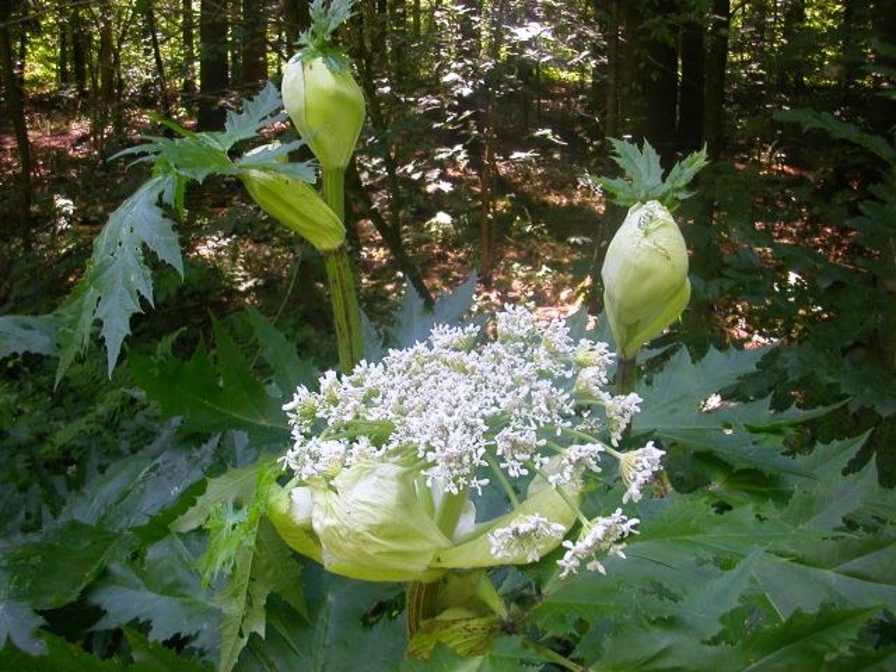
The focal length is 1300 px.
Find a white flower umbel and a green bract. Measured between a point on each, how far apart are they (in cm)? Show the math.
White flower umbel: pixel (457, 452), depth ≈ 86.4 cm
Green bract: pixel (399, 525), depth ≈ 89.3 cm
Difference across the image ≈ 6.6 cm
Depth difference = 89.3 - 86.4 = 2.9 cm
Straight-line distance = sqrt(difference across the image^2 + depth difference^2) = sqrt(6.6^2 + 2.9^2) = 7.2 cm
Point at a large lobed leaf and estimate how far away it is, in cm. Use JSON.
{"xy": [118, 275], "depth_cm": 110.3}
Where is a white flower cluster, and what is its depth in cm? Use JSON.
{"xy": [452, 402], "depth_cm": 89.2}
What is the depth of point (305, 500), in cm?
91.6
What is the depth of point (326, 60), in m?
1.088
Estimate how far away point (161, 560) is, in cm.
111.5
